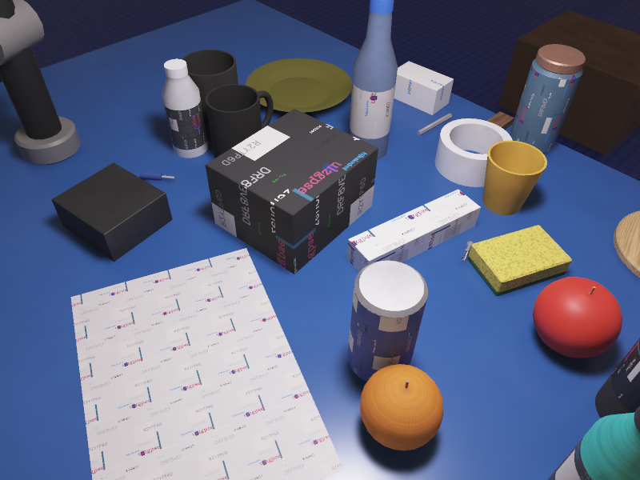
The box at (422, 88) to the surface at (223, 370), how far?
About 569 millimetres

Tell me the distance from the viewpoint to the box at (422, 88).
About 878 millimetres

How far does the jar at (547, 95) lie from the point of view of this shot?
About 750 millimetres

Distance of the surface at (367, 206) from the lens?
About 724 millimetres

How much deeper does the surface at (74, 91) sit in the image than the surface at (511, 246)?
About 286 millimetres

